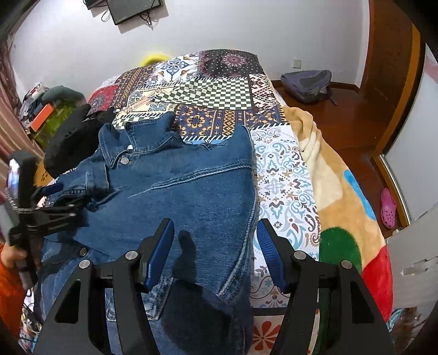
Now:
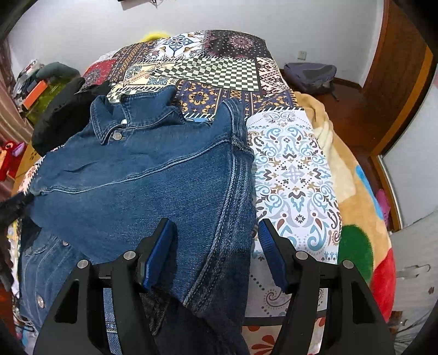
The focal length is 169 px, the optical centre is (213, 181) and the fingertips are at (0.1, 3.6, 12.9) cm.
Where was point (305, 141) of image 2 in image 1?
[288, 154]
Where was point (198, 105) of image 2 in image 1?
[195, 128]
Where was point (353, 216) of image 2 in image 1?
[337, 219]
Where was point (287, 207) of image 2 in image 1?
[267, 215]
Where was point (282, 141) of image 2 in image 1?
[266, 157]
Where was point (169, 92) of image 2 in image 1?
[168, 119]
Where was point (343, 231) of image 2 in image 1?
[325, 233]
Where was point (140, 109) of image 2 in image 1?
[143, 136]
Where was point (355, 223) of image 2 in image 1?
[339, 225]
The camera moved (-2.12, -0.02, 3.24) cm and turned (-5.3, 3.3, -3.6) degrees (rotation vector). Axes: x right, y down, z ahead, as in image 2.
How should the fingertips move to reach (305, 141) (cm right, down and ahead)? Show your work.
Match in image 1: (288, 154)
Lens distortion: too large to triangulate
Depth by eye ≈ 18.2 cm
Right of the camera ≈ 11.3 cm
Down from the camera ≈ -4.9 cm
From the fingertips = (right, down, depth) - fingertips = (11.3, -4.9, 18.2) - (0.1, 3.6, 12.9) = (11.2, -8.5, 5.3) cm
Would the fingertips close on that exact spot? no
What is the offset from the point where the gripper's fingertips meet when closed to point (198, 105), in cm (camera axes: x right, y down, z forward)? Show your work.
Match in image 1: (195, 128)
Lens distortion: too large to triangulate
Depth by eye ≈ 31.3 cm
Right of the camera ≈ -3.2 cm
Down from the camera ≈ -15.2 cm
From the fingertips = (right, down, depth) - fingertips = (-3.2, -15.2, 31.3) - (0.1, 3.6, 12.9) = (-3.3, -18.8, 18.4) cm
Would the fingertips close on that exact spot? no
